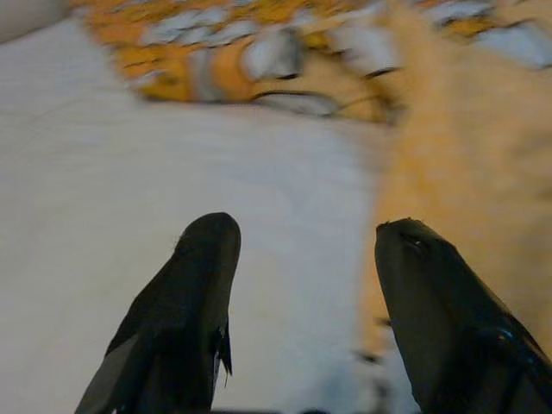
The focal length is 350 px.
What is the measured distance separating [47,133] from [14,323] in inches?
13.53

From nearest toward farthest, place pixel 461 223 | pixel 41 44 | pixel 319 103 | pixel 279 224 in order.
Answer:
1. pixel 461 223
2. pixel 279 224
3. pixel 319 103
4. pixel 41 44

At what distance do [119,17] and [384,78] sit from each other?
780mm

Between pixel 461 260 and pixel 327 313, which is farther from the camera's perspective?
pixel 327 313

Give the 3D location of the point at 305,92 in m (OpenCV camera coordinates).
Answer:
(0.036, -0.152, 0.462)

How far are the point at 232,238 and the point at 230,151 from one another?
35.9cm

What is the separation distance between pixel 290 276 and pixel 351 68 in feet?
0.936

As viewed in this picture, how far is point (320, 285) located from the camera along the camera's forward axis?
30.4cm

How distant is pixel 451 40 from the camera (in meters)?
0.412

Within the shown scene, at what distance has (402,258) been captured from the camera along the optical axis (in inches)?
3.38

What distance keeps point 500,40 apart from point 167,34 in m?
0.627

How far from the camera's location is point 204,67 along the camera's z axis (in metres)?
0.520

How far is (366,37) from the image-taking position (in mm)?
447

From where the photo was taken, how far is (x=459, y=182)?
29.6 cm

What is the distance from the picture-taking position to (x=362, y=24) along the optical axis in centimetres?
47.0

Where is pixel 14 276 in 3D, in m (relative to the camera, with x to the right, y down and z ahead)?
(-0.264, 0.068, 0.351)

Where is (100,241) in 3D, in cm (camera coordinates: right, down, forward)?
(-18.7, 3.4, 36.8)

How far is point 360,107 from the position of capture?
44.6cm

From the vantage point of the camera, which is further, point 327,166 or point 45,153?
point 45,153

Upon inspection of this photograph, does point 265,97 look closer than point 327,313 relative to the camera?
No

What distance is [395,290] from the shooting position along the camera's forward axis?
9.1 centimetres

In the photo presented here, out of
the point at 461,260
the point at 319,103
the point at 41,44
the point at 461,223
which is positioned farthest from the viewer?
the point at 41,44

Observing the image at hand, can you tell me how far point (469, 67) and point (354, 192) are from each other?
175 millimetres
